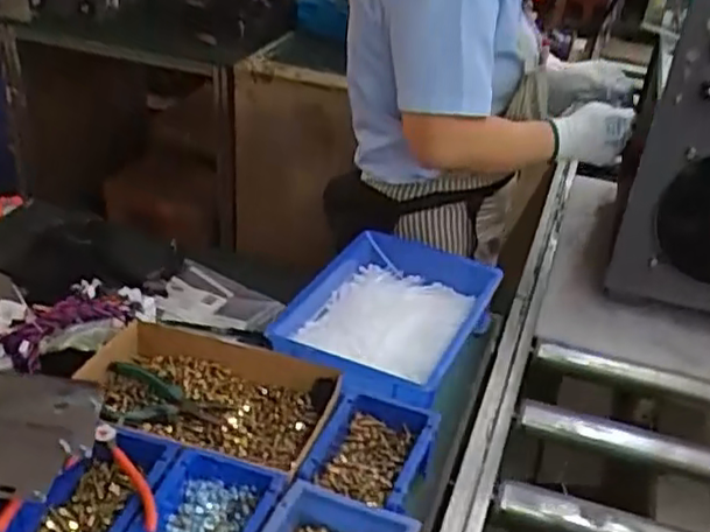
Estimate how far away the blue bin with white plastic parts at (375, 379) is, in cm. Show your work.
Opposite edges: (294, 298), (458, 358)
Real span ≈ 22.1 cm
Apparent span = √((458 - 294)² + (358 - 298)²) = 175 px
Focal length ≈ 780 px
Depth = focal length × real span / apparent span = 780 × 22.1 / 175 = 98.5 cm
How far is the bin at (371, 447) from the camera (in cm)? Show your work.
Opposite edges: (305, 458), (430, 494)
Real span ≈ 13.1 cm
Apparent span = √((430 - 305)² + (494 - 458)²) = 130 px
Depth = focal length × real span / apparent span = 780 × 13.1 / 130 = 78.6 cm
